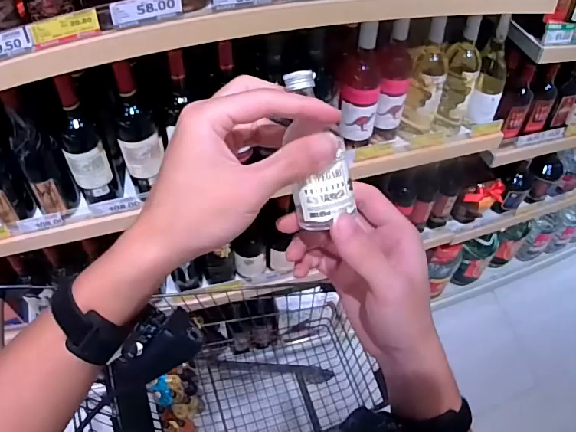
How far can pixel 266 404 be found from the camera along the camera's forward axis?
3.856 ft

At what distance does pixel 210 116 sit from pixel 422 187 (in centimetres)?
103.1

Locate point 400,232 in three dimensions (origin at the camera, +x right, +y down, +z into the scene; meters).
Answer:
(0.080, 0.012, 0.329)

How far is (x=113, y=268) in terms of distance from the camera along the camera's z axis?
0.273 meters

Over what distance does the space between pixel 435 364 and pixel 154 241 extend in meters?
0.213

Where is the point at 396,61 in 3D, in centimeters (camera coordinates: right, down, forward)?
(20.7, -28.9, 84.6)

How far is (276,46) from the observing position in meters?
0.737

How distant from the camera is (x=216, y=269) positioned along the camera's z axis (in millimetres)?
1192

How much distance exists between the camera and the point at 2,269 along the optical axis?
93.4cm

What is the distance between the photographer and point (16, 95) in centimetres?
65.7

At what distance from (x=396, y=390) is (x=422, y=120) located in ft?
2.472

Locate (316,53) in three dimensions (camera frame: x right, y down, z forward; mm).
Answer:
(52, -277, 775)

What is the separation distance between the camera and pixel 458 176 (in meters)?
1.224

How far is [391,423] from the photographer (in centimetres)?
33.4

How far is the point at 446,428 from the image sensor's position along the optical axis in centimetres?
32.2
